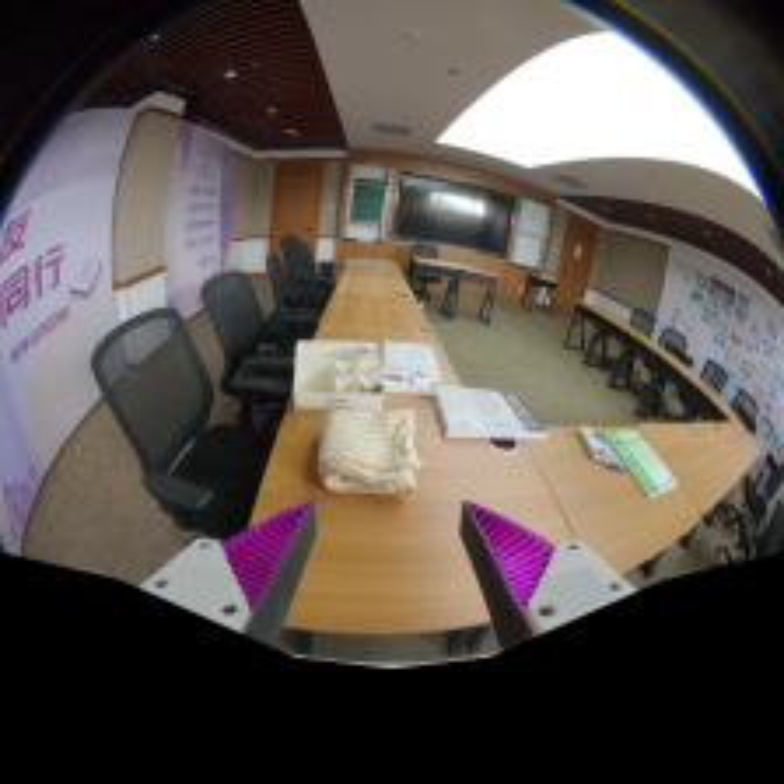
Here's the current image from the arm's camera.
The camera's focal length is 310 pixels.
Assuming x increases rightward, does the green booklet have a smaller x-coordinate than the image's centre pixel?
No.
After the wrist spins the camera 360 degrees about its viewing axis, where does the green booklet appear, left or right?
Right.
